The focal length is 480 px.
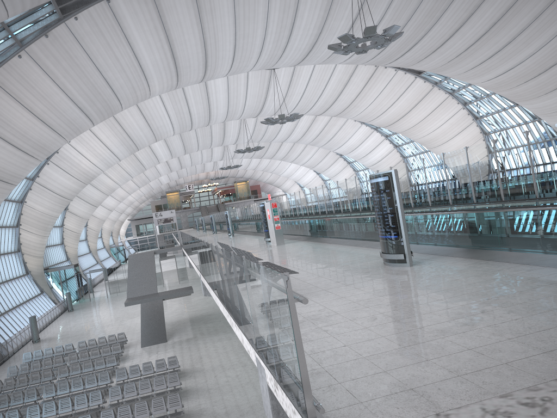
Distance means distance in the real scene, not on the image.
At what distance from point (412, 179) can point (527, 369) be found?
10.5 m

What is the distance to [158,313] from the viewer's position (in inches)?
1200

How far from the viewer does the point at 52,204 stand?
45.4 m

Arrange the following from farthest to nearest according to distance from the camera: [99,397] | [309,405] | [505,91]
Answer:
[505,91] > [99,397] > [309,405]

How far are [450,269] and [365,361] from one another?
14.3ft

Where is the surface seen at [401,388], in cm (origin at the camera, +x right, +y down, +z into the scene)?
(94, 138, 370)

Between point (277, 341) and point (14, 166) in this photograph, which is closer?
point (277, 341)

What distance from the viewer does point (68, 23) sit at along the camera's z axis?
23.7 metres

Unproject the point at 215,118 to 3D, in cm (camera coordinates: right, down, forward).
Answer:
(-656, -940, 5037)

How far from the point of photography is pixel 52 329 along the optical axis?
37.7 metres

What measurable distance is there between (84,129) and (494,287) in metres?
30.4

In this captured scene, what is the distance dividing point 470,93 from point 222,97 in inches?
983

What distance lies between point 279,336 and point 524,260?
5.40 meters

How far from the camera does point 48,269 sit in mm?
50149

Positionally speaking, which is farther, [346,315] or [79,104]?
[79,104]

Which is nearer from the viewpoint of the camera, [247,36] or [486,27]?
[247,36]

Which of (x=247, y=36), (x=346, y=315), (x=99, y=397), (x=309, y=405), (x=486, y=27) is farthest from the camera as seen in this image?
(x=486, y=27)

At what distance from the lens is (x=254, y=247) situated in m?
20.8

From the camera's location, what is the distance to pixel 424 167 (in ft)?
42.8

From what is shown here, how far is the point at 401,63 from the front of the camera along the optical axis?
38.5 meters

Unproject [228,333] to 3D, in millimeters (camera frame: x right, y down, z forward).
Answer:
(-2783, 6980, 26973)

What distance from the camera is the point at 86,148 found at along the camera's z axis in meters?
43.6

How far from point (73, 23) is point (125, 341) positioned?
1746 centimetres
